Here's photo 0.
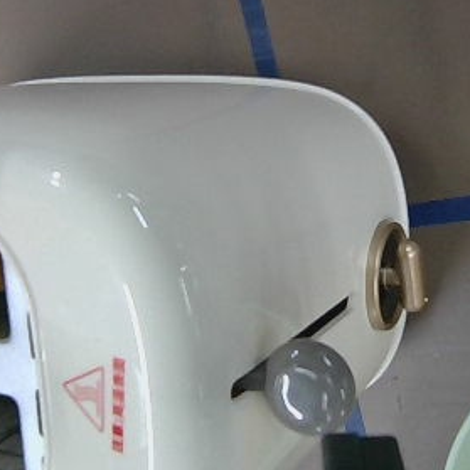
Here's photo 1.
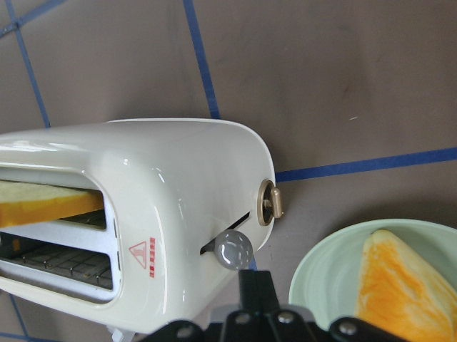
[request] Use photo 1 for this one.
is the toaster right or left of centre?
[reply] left
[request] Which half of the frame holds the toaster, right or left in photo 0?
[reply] left
